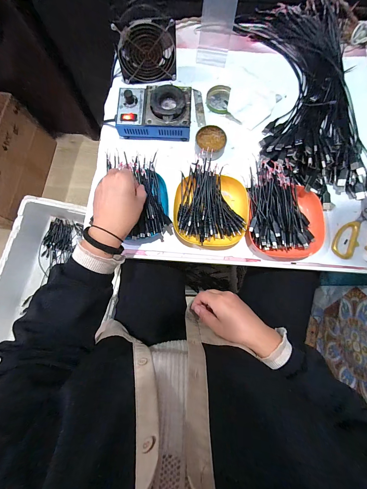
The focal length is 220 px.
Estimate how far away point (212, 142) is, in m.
0.45
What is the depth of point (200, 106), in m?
0.49
